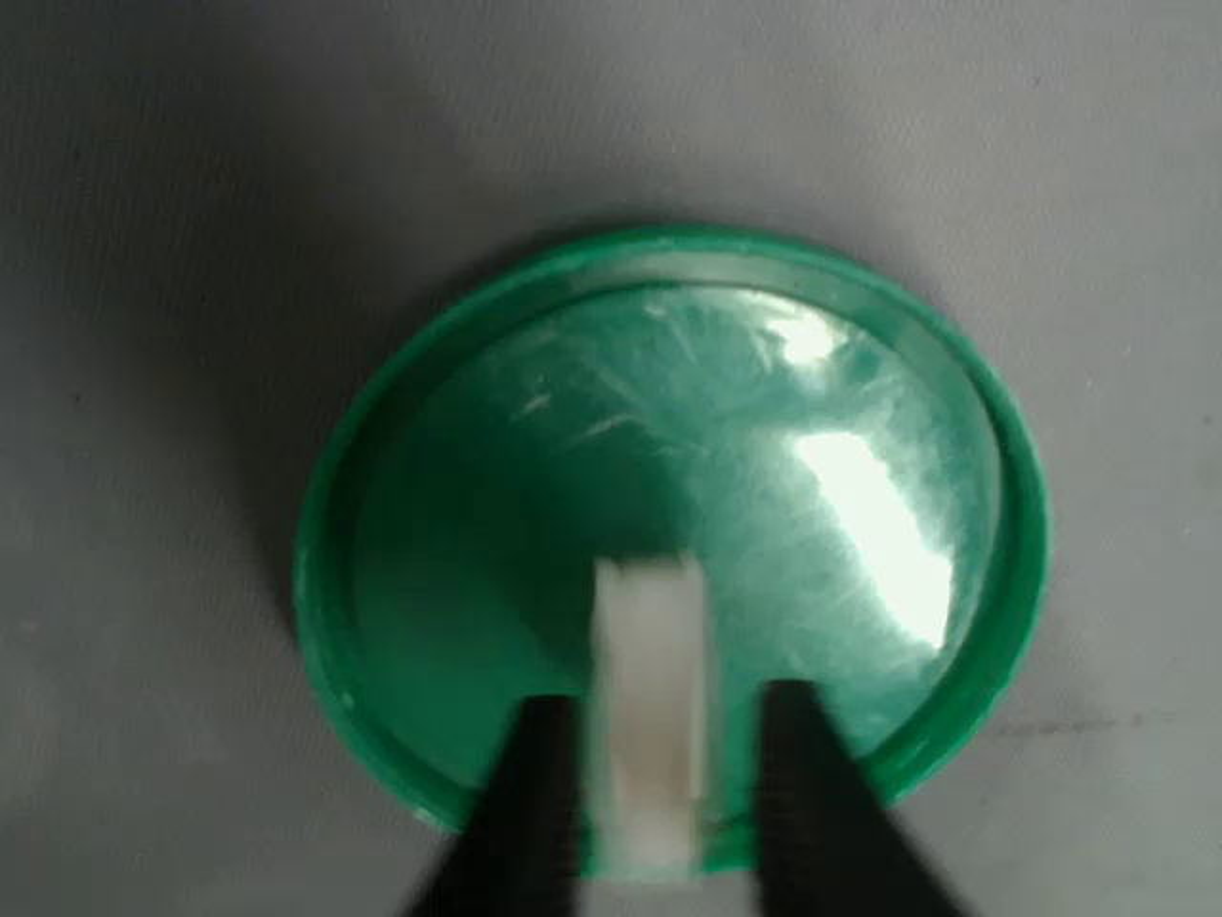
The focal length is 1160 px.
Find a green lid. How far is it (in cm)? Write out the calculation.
Position in the image: (799, 428)
Opposite edges: (312, 485), (1039, 597)
Span in the image = sqrt((1039 - 312)^2 + (597 - 485)^2) = 736 px
Real span ≈ 8.3 cm
Depth = focal length * real span / span in the image = 1160 * 8.3 / 736 = 13.1 cm
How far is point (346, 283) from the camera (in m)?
0.118
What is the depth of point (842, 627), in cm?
13.6
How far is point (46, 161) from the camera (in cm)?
11.2
